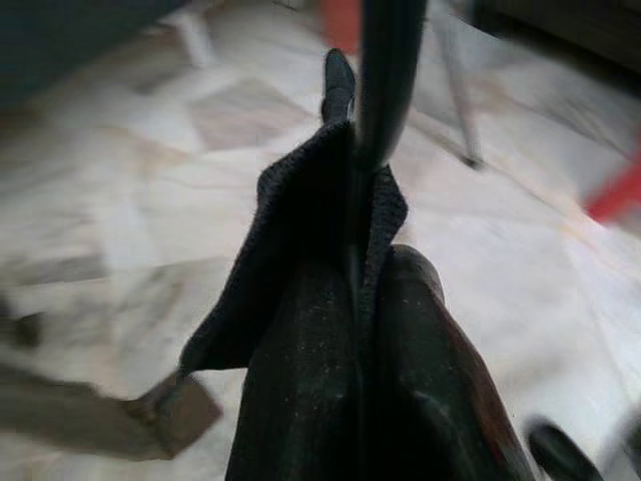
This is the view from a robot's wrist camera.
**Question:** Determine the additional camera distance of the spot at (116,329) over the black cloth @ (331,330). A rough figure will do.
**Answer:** Around 725 mm, I think.

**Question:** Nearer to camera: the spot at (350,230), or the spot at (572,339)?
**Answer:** Going with the spot at (350,230).

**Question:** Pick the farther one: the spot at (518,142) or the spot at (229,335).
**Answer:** The spot at (518,142) is further.

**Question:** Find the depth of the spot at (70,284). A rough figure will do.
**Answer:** Estimated at 817 mm.

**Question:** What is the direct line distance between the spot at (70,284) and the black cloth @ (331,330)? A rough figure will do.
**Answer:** 919 mm or so.

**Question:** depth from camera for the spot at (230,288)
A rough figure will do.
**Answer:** Maybe 80 mm.

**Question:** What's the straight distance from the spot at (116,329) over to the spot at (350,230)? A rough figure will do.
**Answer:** Looks like 834 mm.

